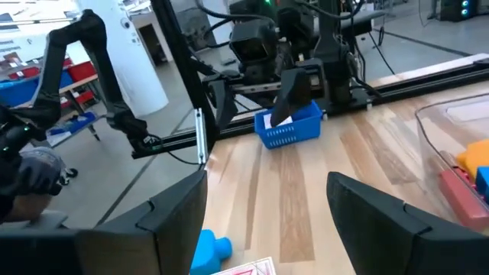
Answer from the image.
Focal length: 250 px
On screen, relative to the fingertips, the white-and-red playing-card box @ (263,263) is lower.
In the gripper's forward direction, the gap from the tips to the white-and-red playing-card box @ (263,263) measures 14.2 centimeters.
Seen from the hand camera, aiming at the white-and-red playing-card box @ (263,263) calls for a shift down.
